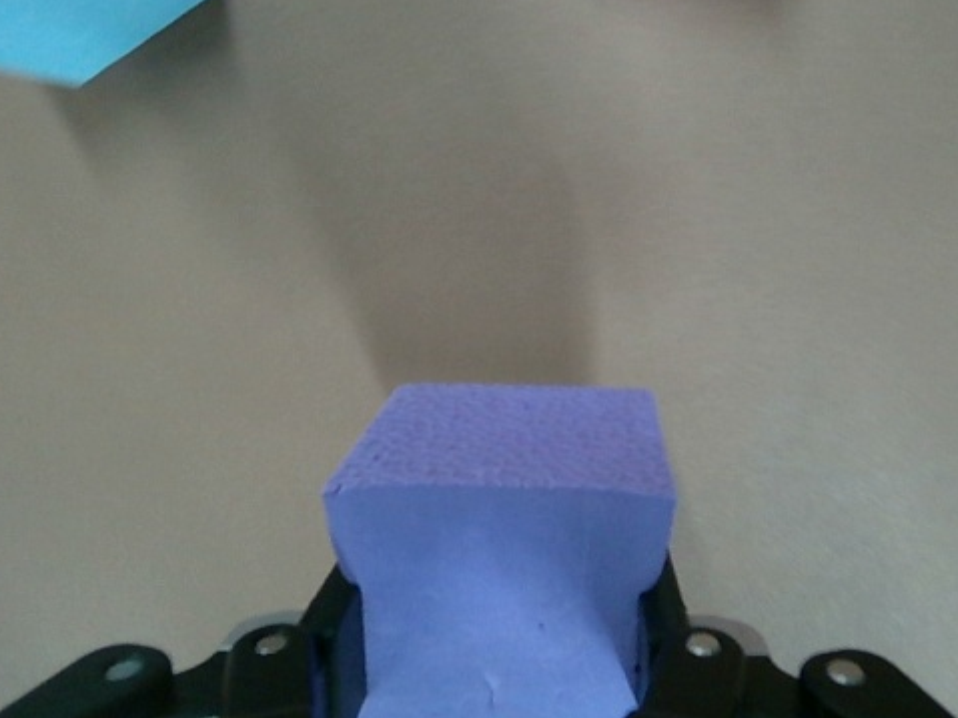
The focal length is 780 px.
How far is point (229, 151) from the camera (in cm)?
24.4
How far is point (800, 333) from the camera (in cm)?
23.6
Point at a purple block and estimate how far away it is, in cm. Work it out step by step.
Position in the image: (502, 514)
Edges: (357, 584), (650, 584)
Size in pixels = 650 − 357 = 293 px
Actual size ≈ 5.1 cm
Distance = focal length × actual size ÷ size in pixels = 780 × 5.1 ÷ 293 = 13.6 cm
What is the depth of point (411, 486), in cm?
13.1
